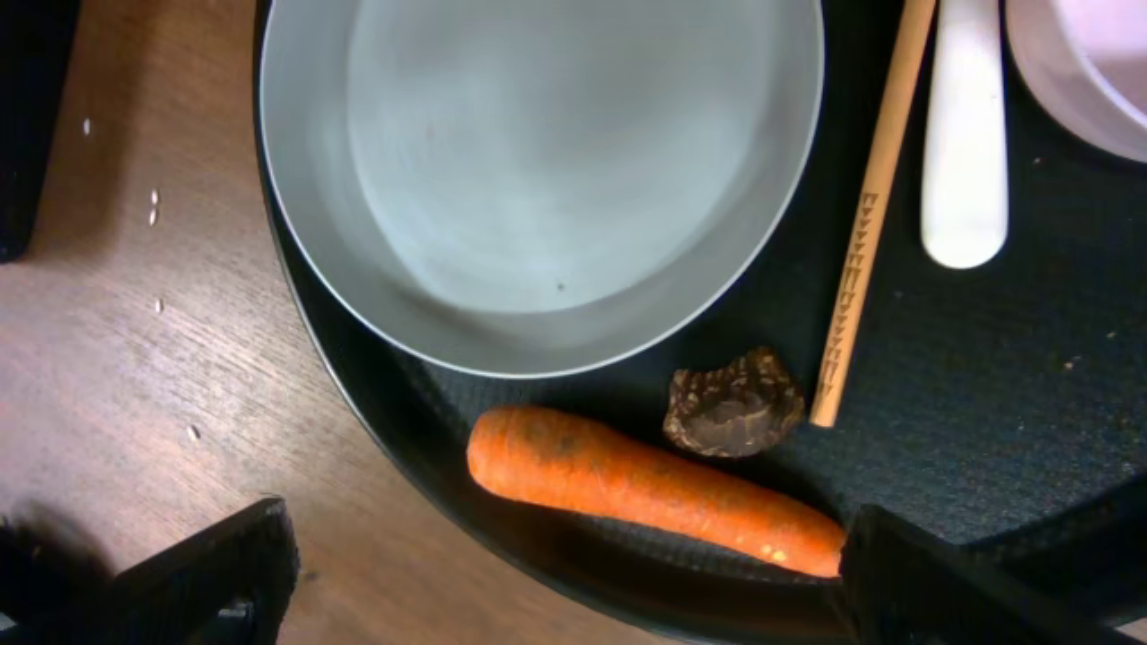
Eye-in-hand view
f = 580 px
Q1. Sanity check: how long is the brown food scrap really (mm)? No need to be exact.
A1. close to 45mm

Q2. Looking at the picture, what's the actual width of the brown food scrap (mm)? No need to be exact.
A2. roughly 28mm

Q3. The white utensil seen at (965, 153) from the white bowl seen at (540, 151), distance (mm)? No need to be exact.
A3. About 132mm apart.

